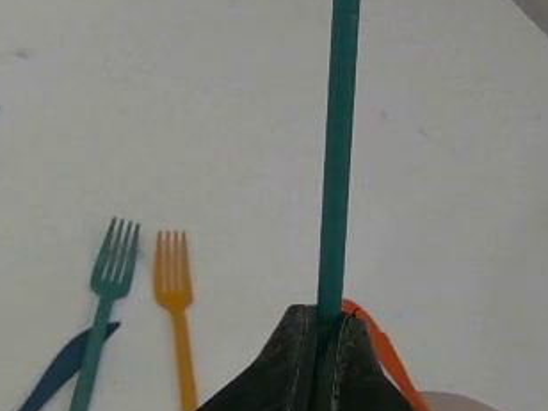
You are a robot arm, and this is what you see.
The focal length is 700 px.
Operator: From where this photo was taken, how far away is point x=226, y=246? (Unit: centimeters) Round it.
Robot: 46 centimeters from the camera.
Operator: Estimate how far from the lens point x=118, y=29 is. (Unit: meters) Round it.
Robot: It's 0.54 meters away.
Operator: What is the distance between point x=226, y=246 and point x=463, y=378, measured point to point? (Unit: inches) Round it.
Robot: The distance is about 7 inches.
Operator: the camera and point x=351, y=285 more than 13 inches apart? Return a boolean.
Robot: true
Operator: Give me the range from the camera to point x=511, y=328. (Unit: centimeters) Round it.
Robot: I'd say 50 centimeters.
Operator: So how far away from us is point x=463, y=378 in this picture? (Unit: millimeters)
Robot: About 459 millimeters from the camera.
